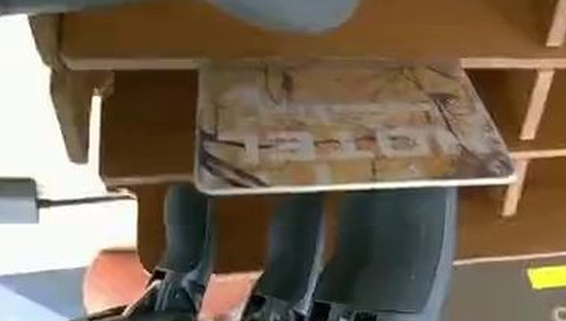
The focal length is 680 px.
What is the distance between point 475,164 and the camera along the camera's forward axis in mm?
112

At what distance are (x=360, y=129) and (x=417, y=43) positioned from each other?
3.1 cm

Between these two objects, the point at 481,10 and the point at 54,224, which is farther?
the point at 54,224

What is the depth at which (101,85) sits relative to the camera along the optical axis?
0.522ft

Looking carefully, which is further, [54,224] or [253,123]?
[54,224]

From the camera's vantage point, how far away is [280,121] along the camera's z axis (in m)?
0.121

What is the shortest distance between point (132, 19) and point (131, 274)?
0.471 m

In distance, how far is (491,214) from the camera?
0.591 ft

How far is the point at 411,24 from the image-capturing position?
0.142 metres

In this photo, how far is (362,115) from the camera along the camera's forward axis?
0.123m

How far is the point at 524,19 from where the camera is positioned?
5.66 inches

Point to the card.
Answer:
(351,126)

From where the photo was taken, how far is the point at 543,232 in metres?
0.177

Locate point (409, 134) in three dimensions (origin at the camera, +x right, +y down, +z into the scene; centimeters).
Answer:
(2.3, -0.5, 11.9)

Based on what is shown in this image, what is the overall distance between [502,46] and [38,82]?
0.277 m

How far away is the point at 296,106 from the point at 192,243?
60 millimetres

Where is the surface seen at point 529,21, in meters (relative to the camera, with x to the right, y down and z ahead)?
(0.054, -0.030, 0.144)
